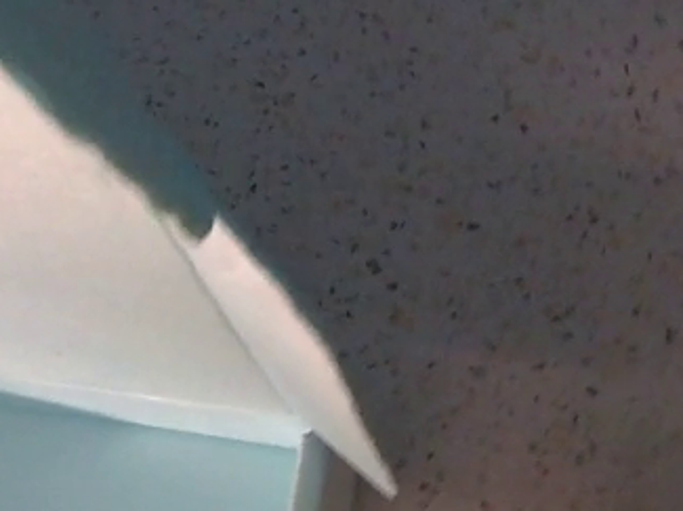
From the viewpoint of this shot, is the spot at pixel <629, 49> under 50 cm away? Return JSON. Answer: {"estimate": true}
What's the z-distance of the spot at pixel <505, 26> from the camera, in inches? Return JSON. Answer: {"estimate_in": 9.4}
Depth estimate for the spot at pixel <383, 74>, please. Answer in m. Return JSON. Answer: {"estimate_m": 0.243}
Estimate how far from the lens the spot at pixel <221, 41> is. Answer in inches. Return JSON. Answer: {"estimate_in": 10.3}
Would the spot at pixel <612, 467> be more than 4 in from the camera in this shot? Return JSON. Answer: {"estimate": true}
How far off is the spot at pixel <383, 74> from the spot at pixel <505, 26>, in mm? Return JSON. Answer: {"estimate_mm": 37}
